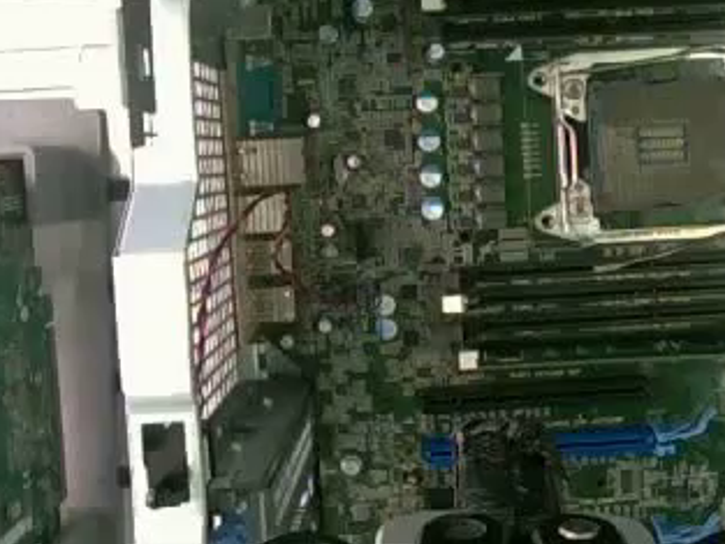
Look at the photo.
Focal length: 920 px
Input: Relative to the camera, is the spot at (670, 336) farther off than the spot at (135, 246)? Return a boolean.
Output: true
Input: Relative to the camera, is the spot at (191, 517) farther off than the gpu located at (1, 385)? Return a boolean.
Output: false
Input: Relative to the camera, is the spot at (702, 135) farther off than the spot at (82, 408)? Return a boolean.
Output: false
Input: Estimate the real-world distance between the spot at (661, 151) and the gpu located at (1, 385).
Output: 10.1 inches
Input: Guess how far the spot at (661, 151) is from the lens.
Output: 13.6 inches
